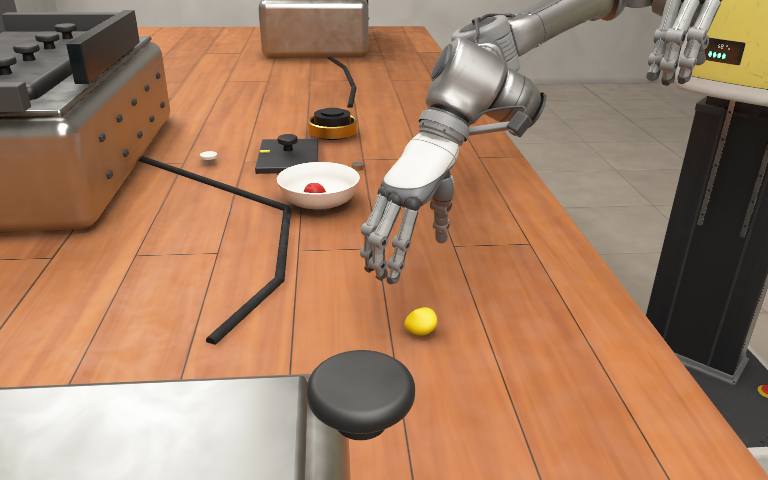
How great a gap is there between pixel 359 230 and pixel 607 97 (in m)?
4.15

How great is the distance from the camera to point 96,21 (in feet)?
5.07

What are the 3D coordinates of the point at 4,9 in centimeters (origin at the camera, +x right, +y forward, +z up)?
(-137.6, 234.5, 83.6)

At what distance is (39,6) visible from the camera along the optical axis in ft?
12.06

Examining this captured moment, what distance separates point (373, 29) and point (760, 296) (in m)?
1.93

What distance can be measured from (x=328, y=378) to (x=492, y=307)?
73.5cm

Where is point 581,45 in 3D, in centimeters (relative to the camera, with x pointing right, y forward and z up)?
(151.9, 497.2, 149.6)

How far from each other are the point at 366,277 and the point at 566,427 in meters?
0.39

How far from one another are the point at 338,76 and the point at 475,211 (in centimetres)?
105.0

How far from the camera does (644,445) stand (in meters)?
0.69

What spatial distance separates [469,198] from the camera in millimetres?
1258

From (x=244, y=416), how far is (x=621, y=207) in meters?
2.91

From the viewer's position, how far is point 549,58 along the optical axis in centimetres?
499.9

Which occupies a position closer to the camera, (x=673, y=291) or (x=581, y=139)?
(x=673, y=291)

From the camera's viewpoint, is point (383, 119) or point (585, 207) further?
point (585, 207)

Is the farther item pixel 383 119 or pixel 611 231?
pixel 611 231

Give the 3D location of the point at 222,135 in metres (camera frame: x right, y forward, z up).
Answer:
(-0.391, 1.566, 0.253)

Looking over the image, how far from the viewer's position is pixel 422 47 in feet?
8.21

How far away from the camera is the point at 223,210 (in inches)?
47.11

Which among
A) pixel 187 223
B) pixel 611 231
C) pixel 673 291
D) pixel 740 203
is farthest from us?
pixel 611 231

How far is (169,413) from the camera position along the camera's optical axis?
45.6 cm

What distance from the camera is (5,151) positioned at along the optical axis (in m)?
1.02

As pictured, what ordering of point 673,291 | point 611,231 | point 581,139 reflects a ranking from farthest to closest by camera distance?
1. point 581,139
2. point 611,231
3. point 673,291
